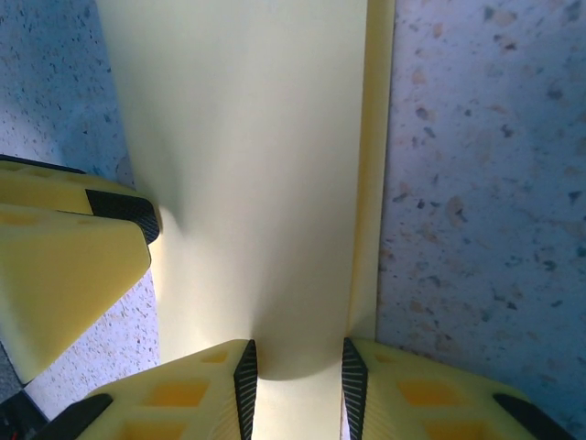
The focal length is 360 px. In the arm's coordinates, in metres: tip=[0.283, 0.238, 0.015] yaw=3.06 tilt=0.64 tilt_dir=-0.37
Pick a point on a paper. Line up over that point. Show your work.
Paper: at (256, 165)
Spot straight below the gripper: (315, 342)
Gap right in the image ≈ -0.017 m
Gap up in the image ≈ 0.048 m
Image right, in the arm's axes = (cos(yaw), sin(yaw)) = (cos(3.06), sin(3.06)) = (-0.997, 0.082)
Image up, in the arm's axes = (-sin(yaw), cos(yaw)) = (-0.082, -0.997)
Move = gap right × image right + gap up × image up = -0.017 × (-0.997, 0.082) + 0.048 × (-0.082, -0.997) = (0.013, -0.049) m
Target = tip + move = (0.283, 0.238) + (0.013, -0.049) = (0.296, 0.189) m
Length of the move = √(0.013² + (-0.049)²) = 0.051 m
Lined up already (within 0.02 m)? 0.051 ≥ 0.02, so no
